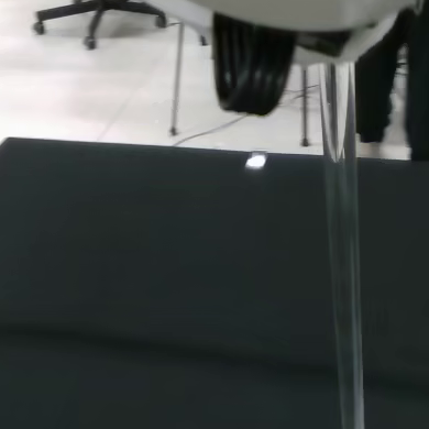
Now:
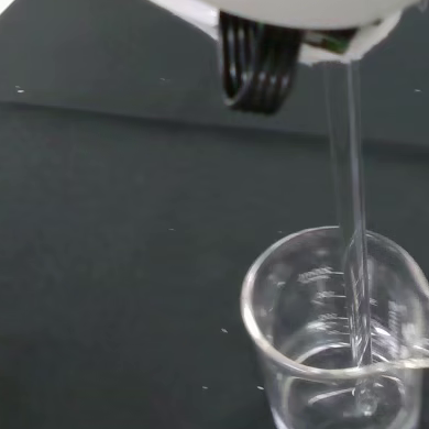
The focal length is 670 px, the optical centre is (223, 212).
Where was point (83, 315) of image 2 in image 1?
out of view
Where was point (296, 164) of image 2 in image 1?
[164, 368]
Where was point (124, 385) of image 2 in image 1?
out of view
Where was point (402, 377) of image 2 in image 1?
out of view
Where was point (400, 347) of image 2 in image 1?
out of view
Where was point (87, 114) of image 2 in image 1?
out of view
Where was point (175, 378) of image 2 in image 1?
out of view
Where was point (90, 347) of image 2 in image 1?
out of view
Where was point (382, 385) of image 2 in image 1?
out of view
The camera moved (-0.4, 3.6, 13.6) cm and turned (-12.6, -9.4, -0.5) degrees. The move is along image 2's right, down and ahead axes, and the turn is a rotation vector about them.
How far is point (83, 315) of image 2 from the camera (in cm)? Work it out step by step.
In image 1: out of view, so can't triangulate
Depth: about 38.2 cm
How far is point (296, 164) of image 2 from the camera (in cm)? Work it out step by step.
In image 1: (164, 368)
Lens distortion: small
With the camera's turn undone = (164, 368) rotated by (12.6, 9.4, 0.5) degrees = (274, 218)
Shift in y = 218 - 164 = 54 px
Pixels from centre = 218 - 212 = 6 px
Depth = (focal length * move down - pixels from centre * move ahead) / shift = (670 * 3.6 - 6 * 13.6) / 54 = (2412 - 81.6) / 54 = 2330.4 / 54 = 43.2 cm
